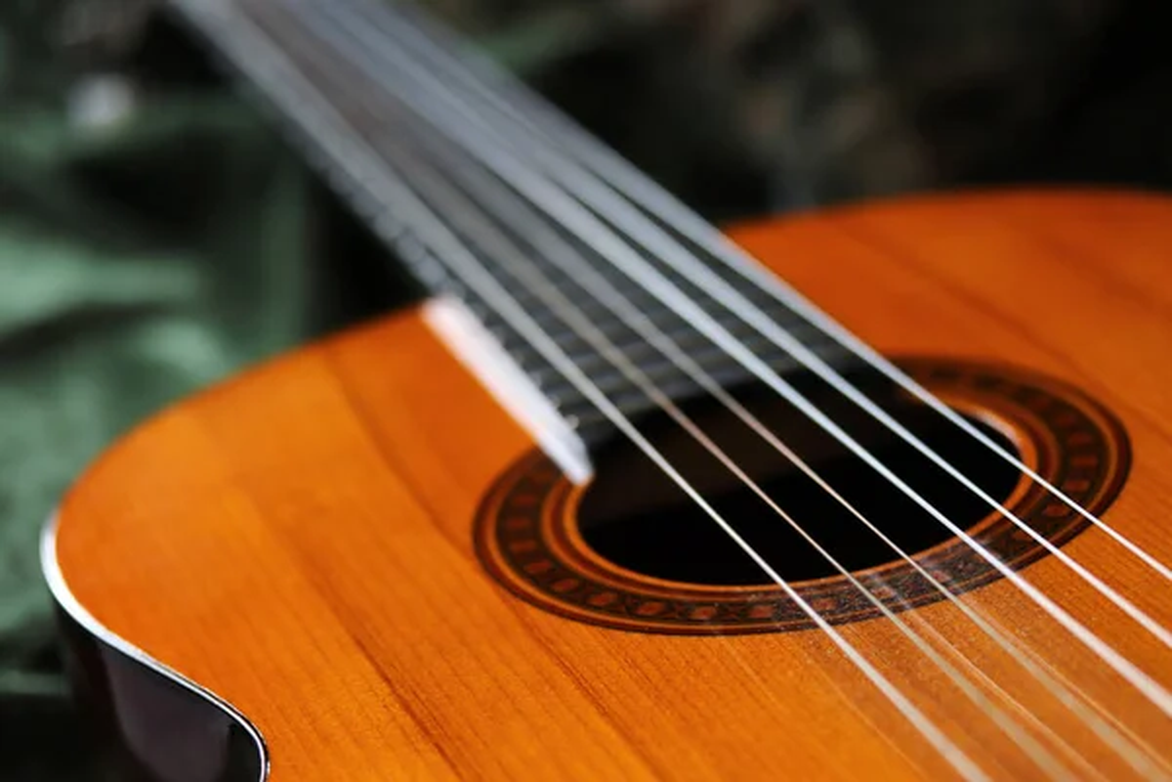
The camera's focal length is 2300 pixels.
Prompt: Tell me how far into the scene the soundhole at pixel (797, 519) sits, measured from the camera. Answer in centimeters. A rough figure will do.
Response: 44 cm

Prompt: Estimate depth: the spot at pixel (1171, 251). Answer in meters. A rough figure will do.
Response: 0.53 m

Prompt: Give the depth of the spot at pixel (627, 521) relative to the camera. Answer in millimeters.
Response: 448 mm

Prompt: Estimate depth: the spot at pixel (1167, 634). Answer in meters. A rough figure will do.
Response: 0.38 m

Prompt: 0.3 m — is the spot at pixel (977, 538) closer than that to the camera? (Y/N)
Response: N

